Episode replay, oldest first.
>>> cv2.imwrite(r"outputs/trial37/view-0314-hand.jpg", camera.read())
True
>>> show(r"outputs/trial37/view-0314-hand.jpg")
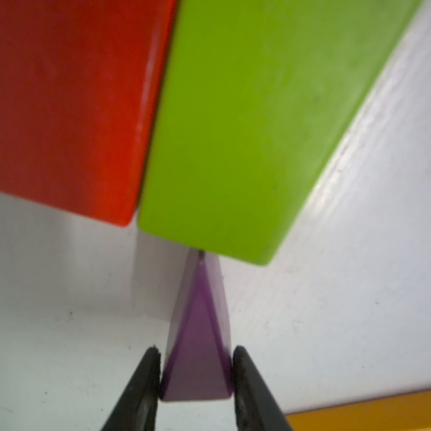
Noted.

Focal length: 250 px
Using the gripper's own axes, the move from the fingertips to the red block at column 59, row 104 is 2.2 centimetres left, 8.5 centimetres up and 1.9 centimetres back.
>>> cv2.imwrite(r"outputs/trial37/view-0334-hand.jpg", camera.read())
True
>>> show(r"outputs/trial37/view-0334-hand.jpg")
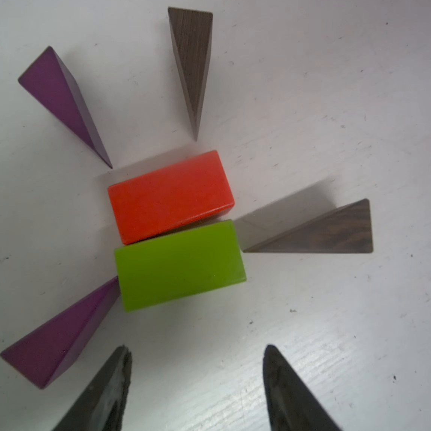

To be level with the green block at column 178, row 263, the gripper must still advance 3.7 centimetres.
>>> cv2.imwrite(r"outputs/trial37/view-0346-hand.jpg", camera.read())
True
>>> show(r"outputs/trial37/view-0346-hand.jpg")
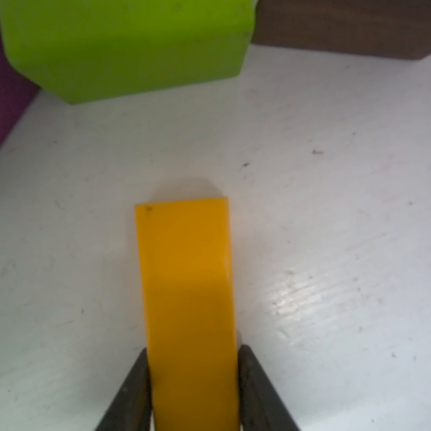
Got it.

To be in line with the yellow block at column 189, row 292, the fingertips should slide 0.3 centimetres left.
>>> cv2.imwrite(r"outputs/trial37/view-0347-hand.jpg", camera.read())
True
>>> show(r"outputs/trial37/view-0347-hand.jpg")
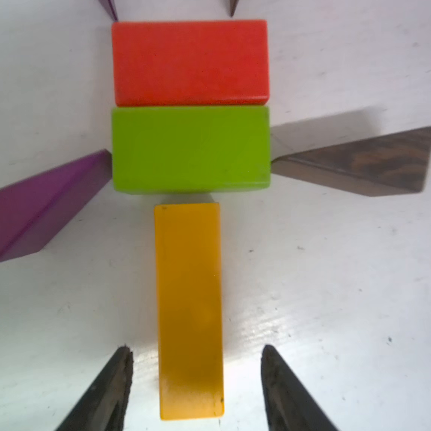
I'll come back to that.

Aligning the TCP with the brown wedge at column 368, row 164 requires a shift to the right.
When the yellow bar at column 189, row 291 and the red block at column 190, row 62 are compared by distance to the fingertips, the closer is the yellow bar.
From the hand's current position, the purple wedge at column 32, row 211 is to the left.
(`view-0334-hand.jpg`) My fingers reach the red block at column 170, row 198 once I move 1.4 centimetres left, 3.8 centimetres up and 5.6 centimetres forward.
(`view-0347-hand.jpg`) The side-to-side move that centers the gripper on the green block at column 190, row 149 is 0.3 centimetres left.
